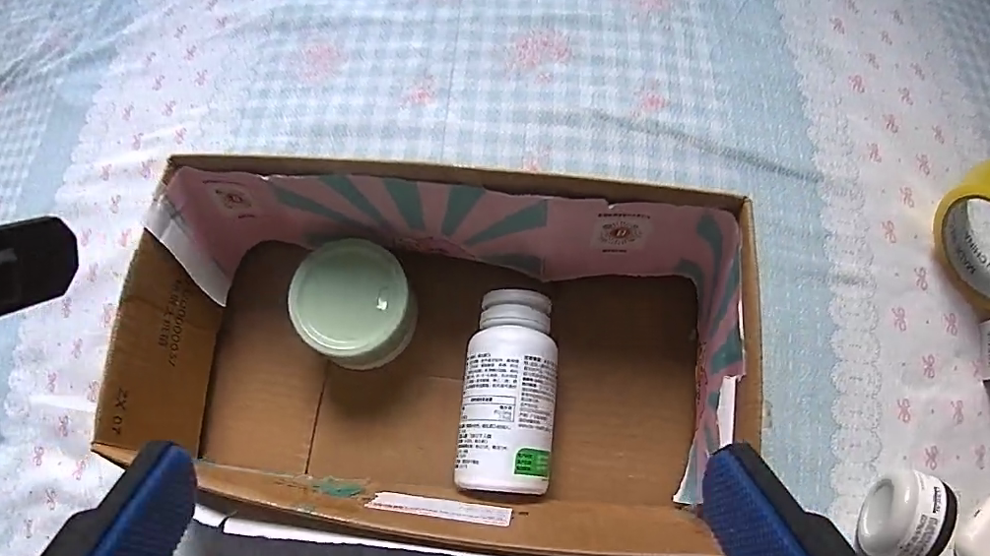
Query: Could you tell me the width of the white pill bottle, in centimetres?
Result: 4.7 centimeters
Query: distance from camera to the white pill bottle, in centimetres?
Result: 30.2 centimeters
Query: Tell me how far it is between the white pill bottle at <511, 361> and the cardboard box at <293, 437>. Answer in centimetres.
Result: 14.3 centimeters
